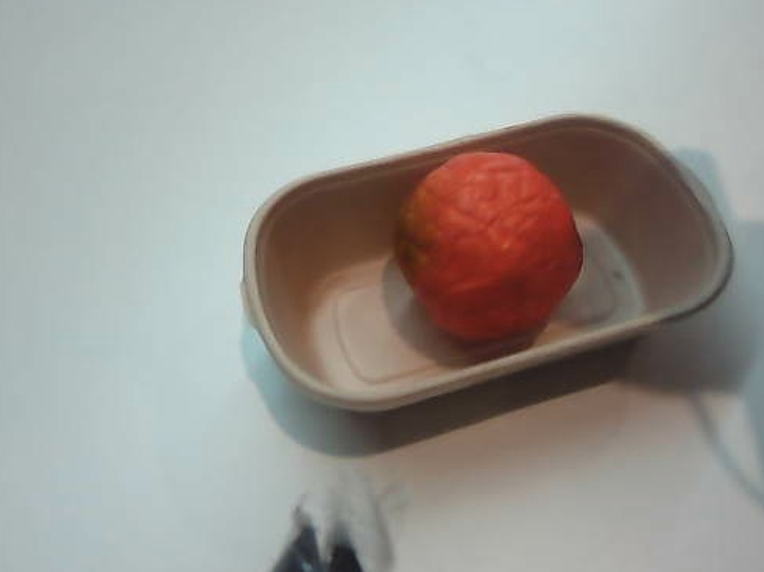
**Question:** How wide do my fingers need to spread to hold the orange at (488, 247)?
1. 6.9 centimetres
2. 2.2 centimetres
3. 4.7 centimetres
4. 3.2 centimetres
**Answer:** 1

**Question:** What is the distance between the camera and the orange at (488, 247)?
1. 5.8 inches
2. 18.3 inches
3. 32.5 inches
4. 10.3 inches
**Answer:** 4

